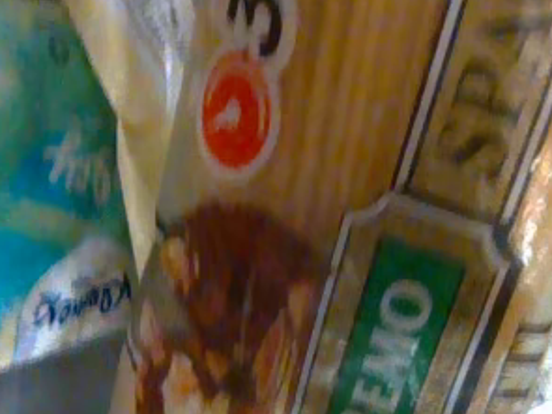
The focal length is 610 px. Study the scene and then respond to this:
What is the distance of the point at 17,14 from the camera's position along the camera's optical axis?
122 mm

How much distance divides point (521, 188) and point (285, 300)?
0.038 metres

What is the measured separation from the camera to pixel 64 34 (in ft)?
0.416

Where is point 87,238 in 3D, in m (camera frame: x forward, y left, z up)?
(0.137, 0.040, -0.007)

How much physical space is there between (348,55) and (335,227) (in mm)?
24

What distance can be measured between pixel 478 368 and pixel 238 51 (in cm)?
5.8

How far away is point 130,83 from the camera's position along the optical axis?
0.125 meters

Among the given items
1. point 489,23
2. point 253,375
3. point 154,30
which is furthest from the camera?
point 154,30

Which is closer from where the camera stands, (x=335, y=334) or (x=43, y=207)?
(x=335, y=334)

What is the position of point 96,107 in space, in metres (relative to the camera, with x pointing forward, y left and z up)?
(0.133, 0.036, 0.020)

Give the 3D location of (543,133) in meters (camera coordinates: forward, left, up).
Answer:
(0.077, -0.035, 0.010)

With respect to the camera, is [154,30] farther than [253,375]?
Yes

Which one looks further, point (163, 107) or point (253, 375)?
point (163, 107)

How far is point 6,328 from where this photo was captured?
0.421ft

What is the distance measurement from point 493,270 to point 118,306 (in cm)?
9.7

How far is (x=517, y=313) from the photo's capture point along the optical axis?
82 millimetres

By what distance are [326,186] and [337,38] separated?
20 millimetres

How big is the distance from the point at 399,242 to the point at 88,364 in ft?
0.403

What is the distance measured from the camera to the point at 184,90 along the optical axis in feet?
0.349

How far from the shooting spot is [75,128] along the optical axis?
0.131m

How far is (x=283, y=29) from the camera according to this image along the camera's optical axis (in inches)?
3.42

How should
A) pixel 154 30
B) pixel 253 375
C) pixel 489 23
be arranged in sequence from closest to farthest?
pixel 489 23 → pixel 253 375 → pixel 154 30

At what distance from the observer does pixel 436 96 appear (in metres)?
0.078
